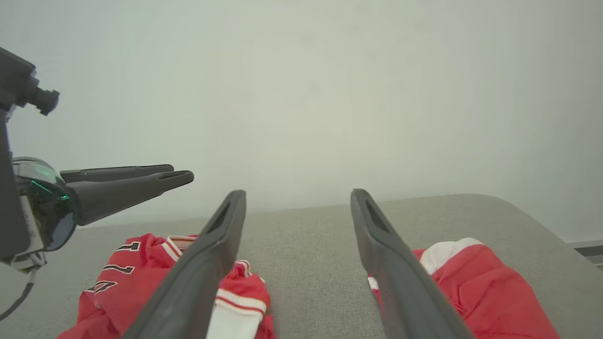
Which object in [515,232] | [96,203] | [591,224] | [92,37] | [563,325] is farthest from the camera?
[591,224]

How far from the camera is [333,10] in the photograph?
0.531 meters

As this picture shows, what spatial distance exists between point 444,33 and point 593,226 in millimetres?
693

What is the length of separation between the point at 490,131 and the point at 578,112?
0.673 ft

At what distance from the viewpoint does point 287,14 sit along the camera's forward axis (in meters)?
0.538

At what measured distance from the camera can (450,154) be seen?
627mm

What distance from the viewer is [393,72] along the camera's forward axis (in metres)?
0.567

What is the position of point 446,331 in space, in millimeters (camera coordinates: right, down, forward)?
(32, 35, 56)

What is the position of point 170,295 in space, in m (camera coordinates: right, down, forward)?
(-0.032, 0.031, 0.064)

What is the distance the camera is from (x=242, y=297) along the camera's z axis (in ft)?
0.915

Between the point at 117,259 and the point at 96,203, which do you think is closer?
the point at 96,203

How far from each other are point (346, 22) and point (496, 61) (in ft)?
1.090

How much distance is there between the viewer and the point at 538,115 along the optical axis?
0.581 m

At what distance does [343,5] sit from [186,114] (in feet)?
1.395

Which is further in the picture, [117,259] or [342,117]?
[342,117]

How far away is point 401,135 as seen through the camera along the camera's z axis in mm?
618

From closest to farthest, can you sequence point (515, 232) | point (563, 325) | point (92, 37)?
point (563, 325) < point (515, 232) < point (92, 37)

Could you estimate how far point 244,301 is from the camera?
276mm

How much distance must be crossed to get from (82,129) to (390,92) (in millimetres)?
756

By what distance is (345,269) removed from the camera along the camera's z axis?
36.2 cm

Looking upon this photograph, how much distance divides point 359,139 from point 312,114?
127 millimetres

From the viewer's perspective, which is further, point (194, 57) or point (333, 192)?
point (333, 192)

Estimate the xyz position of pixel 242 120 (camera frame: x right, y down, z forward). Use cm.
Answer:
(-14.0, -11.6, 62.6)
